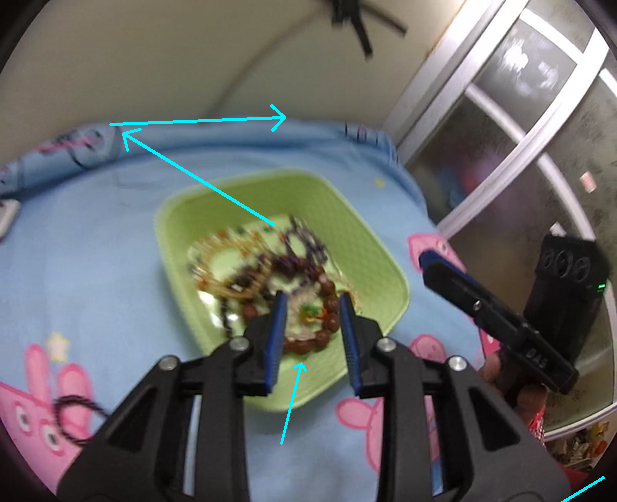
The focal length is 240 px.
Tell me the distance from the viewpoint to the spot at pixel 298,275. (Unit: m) 0.211 meters
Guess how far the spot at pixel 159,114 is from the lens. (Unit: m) 0.214 meters
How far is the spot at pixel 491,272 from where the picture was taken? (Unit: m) 0.398 meters
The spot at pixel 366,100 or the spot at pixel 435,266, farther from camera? the spot at pixel 366,100
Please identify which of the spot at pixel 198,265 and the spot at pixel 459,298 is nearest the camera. the spot at pixel 459,298
